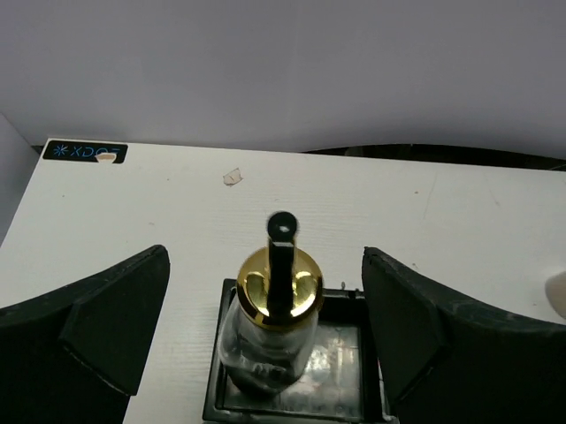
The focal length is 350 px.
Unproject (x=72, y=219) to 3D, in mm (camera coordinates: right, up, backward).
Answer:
(-256, -5, -432)

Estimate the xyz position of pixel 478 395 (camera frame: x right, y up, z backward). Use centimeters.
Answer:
(3.8, -3.4, -6.5)

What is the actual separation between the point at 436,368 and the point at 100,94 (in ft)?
1.560

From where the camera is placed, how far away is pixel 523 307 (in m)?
0.421

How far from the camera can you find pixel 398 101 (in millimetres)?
469

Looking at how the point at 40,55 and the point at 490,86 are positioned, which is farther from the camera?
the point at 490,86

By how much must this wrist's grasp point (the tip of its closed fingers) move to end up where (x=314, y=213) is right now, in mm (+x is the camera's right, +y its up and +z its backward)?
(56, 19, -314)

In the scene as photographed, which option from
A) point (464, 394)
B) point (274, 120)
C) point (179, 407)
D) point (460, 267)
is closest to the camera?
point (464, 394)

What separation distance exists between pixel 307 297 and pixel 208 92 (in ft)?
1.220

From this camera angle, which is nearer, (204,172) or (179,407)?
(179,407)

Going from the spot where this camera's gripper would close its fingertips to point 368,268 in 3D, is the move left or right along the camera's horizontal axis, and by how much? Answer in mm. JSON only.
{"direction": "right", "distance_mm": 42}

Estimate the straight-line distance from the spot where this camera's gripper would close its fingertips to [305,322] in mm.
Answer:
34

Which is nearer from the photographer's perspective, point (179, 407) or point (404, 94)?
point (179, 407)

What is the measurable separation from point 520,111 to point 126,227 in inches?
21.89

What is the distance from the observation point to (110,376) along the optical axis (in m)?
0.098

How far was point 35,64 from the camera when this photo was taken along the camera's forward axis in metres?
0.394

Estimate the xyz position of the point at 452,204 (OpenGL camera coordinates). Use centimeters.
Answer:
(24.9, 1.5, -48.7)

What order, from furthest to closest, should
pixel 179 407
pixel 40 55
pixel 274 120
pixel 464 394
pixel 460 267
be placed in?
pixel 274 120 → pixel 460 267 → pixel 40 55 → pixel 179 407 → pixel 464 394

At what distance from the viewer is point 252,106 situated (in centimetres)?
46.2

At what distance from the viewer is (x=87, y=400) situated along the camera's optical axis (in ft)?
0.284

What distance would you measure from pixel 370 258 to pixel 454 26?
36.0 centimetres

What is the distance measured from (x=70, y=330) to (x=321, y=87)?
42.5cm

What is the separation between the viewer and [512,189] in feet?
1.669

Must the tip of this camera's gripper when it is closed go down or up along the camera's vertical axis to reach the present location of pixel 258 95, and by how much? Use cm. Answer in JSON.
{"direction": "up", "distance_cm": 17.2}

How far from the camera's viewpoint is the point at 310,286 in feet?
0.440

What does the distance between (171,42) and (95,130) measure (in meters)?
0.184

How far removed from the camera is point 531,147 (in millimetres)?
548
